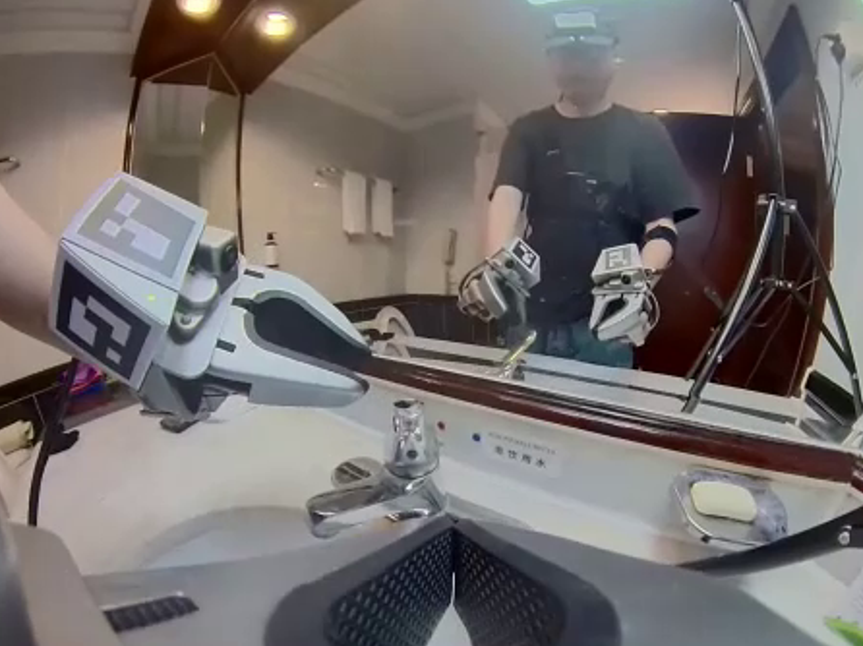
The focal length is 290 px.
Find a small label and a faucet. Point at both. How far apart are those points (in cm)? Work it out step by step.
Small label: pixel (521, 455), depth ≈ 33.0 cm
Faucet: pixel (397, 488), depth ≈ 25.4 cm
Difference in the image plane ≈ 13.0 cm
Depth difference = 33.0 - 25.4 = 7.6 cm
Distance = √(difference in the image plane² + depth difference²) = √(13.0² + 7.6²) = 15.1 cm
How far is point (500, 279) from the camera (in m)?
0.51
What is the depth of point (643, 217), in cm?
65.2
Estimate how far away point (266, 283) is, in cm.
18.3
